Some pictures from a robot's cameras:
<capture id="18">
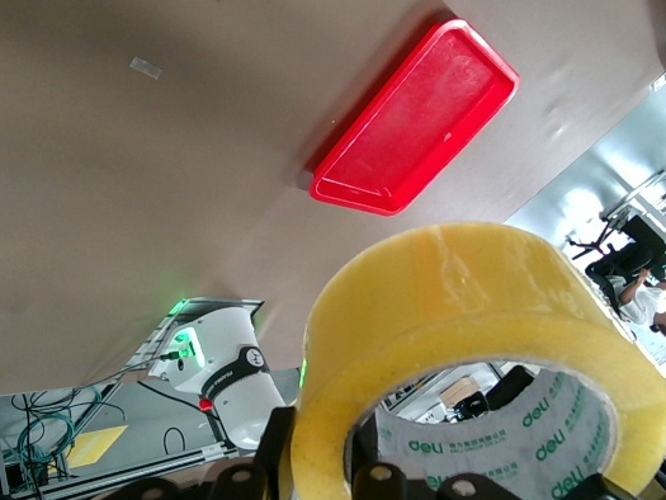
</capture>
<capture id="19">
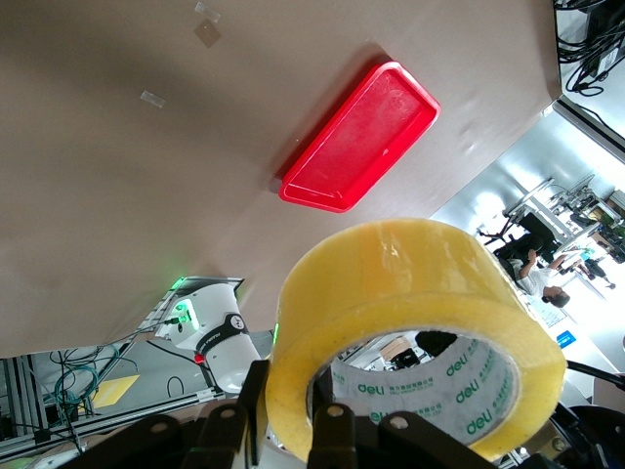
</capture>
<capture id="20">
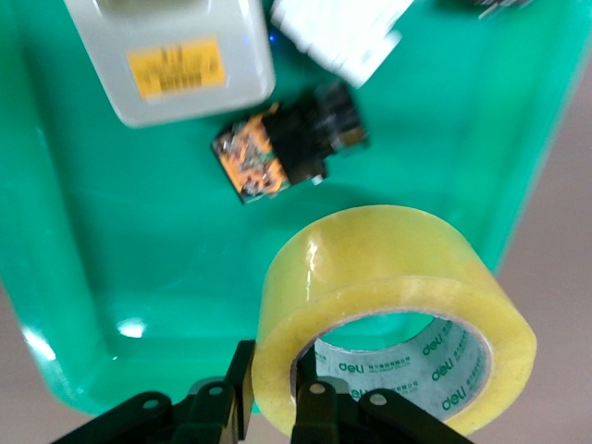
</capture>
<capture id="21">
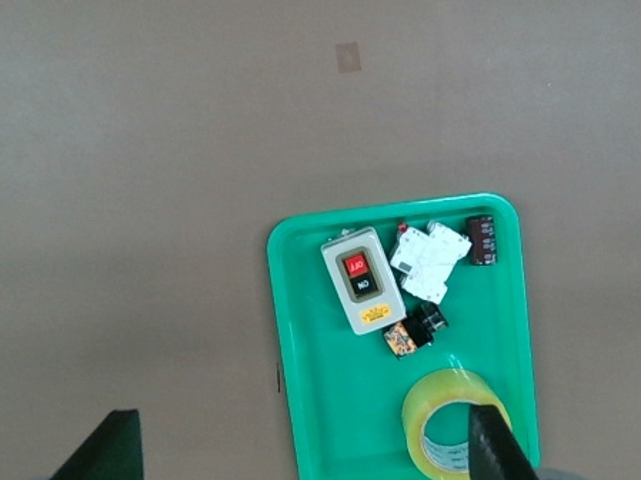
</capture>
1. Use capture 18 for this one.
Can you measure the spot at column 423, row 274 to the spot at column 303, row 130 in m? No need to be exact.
0.60
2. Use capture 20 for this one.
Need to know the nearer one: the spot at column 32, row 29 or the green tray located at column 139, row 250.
spot at column 32, row 29
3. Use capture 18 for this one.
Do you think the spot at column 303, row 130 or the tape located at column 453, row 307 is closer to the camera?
tape located at column 453, row 307
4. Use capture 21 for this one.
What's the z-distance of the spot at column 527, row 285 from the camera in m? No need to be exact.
0.61
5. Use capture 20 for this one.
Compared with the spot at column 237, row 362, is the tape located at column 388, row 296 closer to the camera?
Yes.
